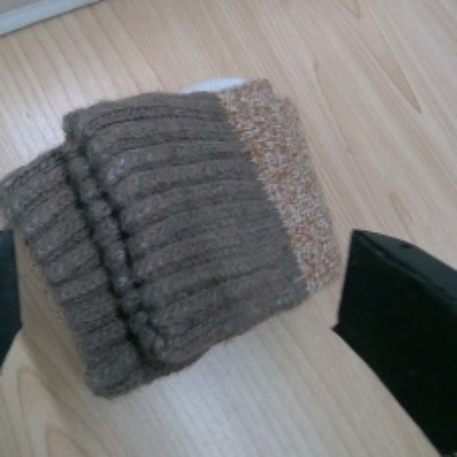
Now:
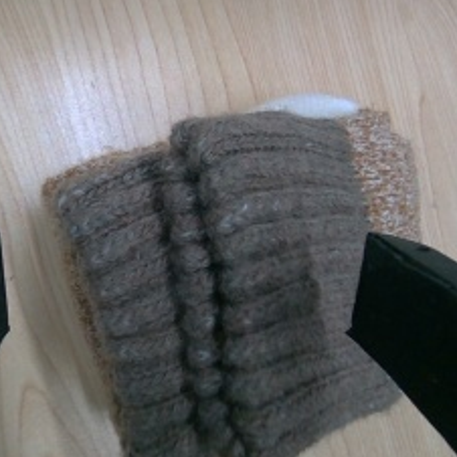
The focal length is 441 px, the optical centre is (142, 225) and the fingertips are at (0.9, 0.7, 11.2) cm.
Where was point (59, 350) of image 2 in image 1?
[43, 336]
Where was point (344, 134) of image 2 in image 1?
[215, 100]
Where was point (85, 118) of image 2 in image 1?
[27, 142]
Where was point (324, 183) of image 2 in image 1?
[198, 137]
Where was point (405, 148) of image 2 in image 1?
[281, 103]
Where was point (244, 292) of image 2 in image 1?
[137, 223]
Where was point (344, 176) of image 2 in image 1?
[219, 131]
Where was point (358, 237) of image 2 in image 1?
[243, 177]
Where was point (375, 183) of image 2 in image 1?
[252, 132]
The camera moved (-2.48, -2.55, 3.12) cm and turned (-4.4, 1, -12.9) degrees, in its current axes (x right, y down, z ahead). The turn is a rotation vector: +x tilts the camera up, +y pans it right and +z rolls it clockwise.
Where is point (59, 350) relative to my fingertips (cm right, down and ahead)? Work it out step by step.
Match in image 1: (43, 336)
Lens distortion: small
Corrected for the turn = (43, 336) rotated by (4.4, -1, 12.9) degrees = (18, 276)
Disparity in y = 276 − 350 = -74 px
Pixels from centre = 276 − 225 = 51 px
Depth = (focal length × move down − pixels from centre × move ahead) ÷ disparity = (441 × (-2.55) − 51 × 3.12) ÷ (-74) = (-1124.55 − 159.12) ÷ (-74) = -1283.67 ÷ (-74) = 17.3 cm
Right of the camera = (x − centre x) × depth ÷ focal length = (59 − 142) × 17.3 ÷ 441 = -3.3 cm
Down from the camera = (y − centre y) × depth ÷ focal length = (350 − 225) × 17.3 ÷ 441 = 4.9 cm
From the fingertips = (right, down, depth) − fingertips = (-3.3, 4.9, 17.3) − (0.9, 0.7, 11.2) = (-4.2, 4.2, 6.1) cm
If I closed now, would that point be between the fingertips? no
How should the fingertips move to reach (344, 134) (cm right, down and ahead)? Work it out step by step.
Match in image 1: (215, 100)
Lens distortion: small
Corrected for the turn = (215, 100) rotated by (4.4, -1, 12.9) degrees = (239, 83)
Disparity in x = 239 − 344 = -105 px
Pixels from centre = 239 − 142 = 97 px
Depth = (focal length × move right − pixels from centre × move ahead) ÷ disparity = (441 × (-2.48) − 97 × 3.12) ÷ (-105) = (-1093.68 − 302.64) ÷ (-105) = -1396.32 ÷ (-105) = 13.3 cm
Right of the camera = (x − centre x) × depth ÷ focal length = (344 − 142) × 13.3 ÷ 441 = 6.1 cm
Down from the camera = (y − centre y) × depth ÷ focal length = (134 − 225) × 13.3 ÷ 441 = -2.7 cm
From the fingertips = (right, down, depth) − fingertips = (6.1, -2.7, 13.3) − (0.9, 0.7, 11.2) = (5.2, -3.4, 2.1) cm
If I closed now, would that point be between the fingertips? no
